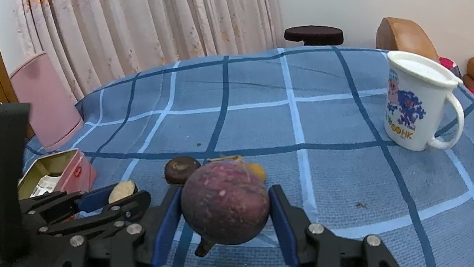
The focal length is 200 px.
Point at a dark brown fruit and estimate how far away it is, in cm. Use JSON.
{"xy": [179, 169], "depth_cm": 19.5}
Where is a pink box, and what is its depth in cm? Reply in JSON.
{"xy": [70, 165], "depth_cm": 20.2}
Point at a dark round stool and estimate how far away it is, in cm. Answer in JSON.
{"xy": [313, 36], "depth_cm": 156.1}
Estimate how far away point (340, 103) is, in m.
0.26
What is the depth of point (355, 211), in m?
0.14
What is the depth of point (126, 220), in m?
0.14
